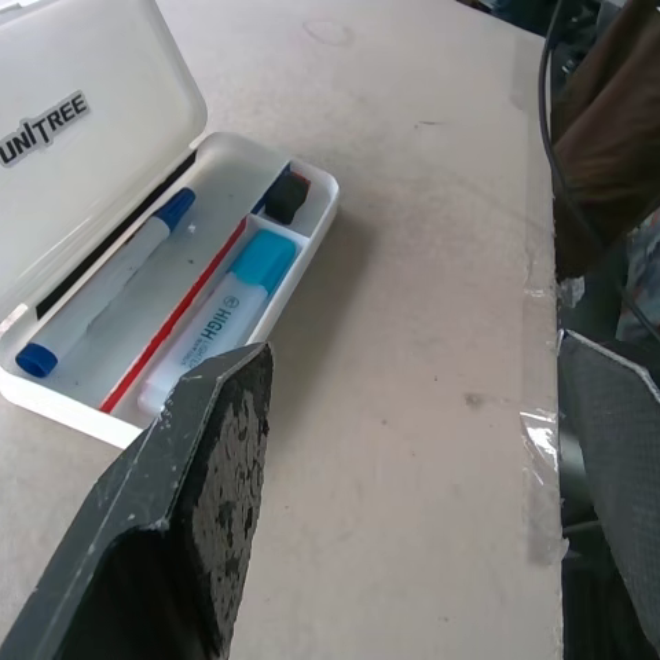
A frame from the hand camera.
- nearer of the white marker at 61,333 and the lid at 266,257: The white marker
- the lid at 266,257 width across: 2.4 cm
